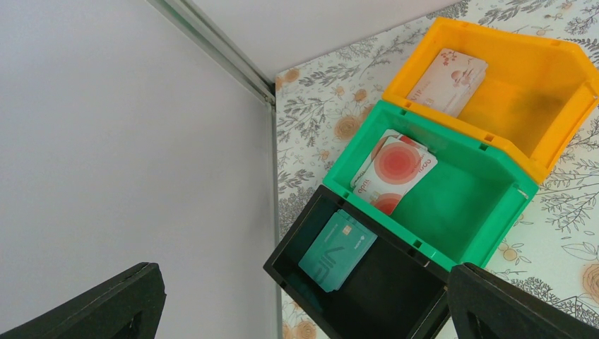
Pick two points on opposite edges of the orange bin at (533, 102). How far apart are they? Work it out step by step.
Actual span ≈ 18.2 cm
Opposite edges: (421, 40), (579, 126)
Span in the image = √((579 − 421)² + (126 − 40)²) = 180 px
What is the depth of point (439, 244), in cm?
35.1
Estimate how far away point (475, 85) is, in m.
0.367
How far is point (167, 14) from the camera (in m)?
0.402
